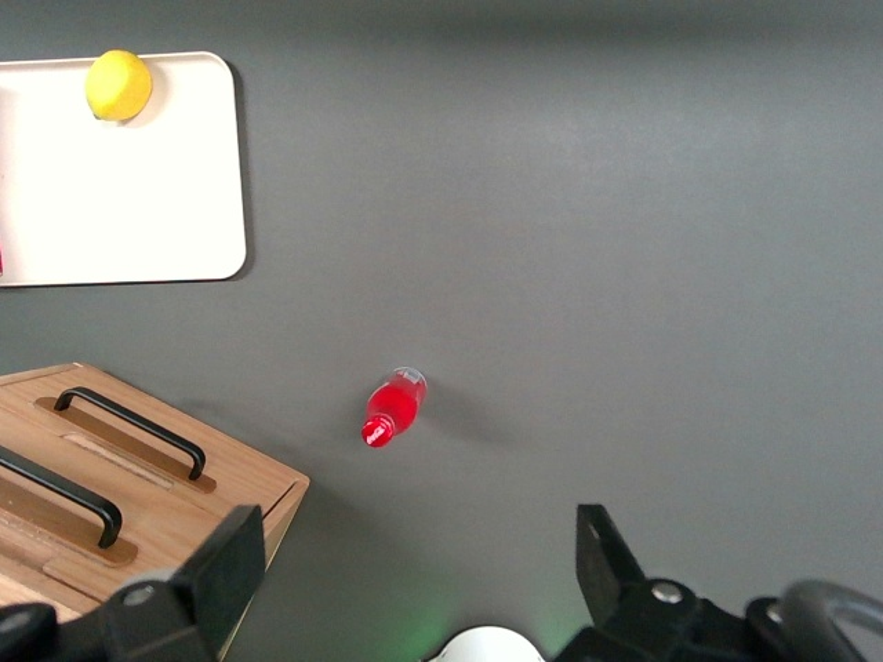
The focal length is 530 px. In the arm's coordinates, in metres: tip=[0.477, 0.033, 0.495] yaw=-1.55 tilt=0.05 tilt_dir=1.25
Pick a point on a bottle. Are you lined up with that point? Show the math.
Bottle: pixel (393, 406)
Spot straight below the gripper: (459, 329)
Error right in the image ≈ -0.064 m
Error up in the image ≈ -0.064 m
Image right, in the arm's axes = (cos(yaw), sin(yaw)) = (cos(-1.55), sin(-1.55)) = (0.021, -1.000)
Image up, in the arm's axes = (-sin(yaw), cos(yaw)) = (1.000, 0.021)
Move = error right * image right + error up * image up = -0.064 * (0.021, -1.000) + (-0.064) * (1.000, 0.021) = (-0.065, 0.063) m
New position = tip + move = (0.477, 0.033) + (-0.065, 0.063) = (0.412, 0.096) m
Length of the move = sqrt((-0.065)^2 + 0.063^2) = 0.091 m
Lined up (within 0.02 m)? 0.091 >= 0.02, so no
